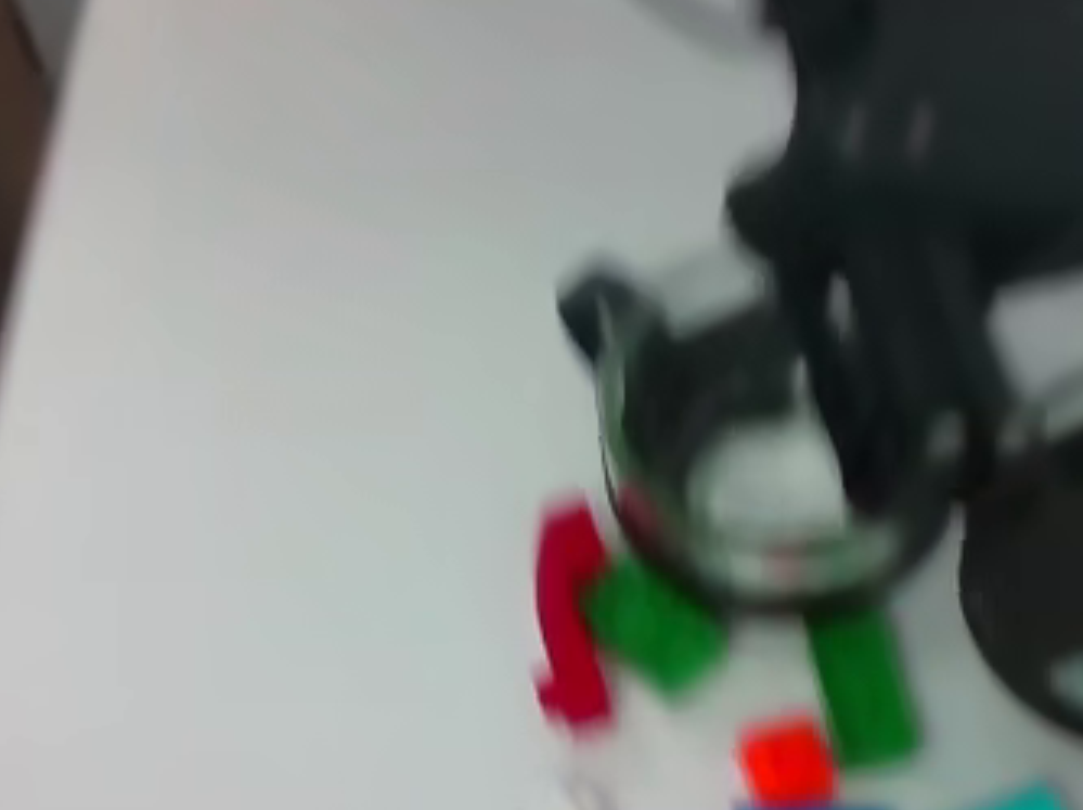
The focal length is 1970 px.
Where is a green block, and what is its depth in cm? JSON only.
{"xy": [873, 720], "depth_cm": 39.5}
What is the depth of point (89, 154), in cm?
48.2
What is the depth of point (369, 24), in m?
0.499
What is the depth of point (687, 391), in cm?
42.2
